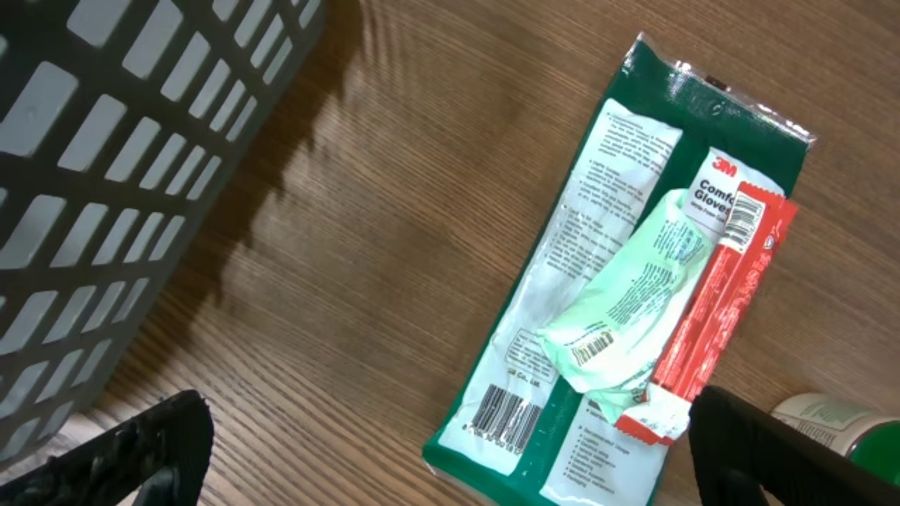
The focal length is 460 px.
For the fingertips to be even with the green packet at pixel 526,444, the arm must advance 4.8 inches.
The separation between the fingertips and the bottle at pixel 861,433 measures 10.3 inches.
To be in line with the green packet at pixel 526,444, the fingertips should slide 1.7 inches to the right.
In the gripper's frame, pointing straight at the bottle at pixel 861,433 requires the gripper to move down.
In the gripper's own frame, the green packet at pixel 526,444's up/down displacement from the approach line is 5.8 inches down.
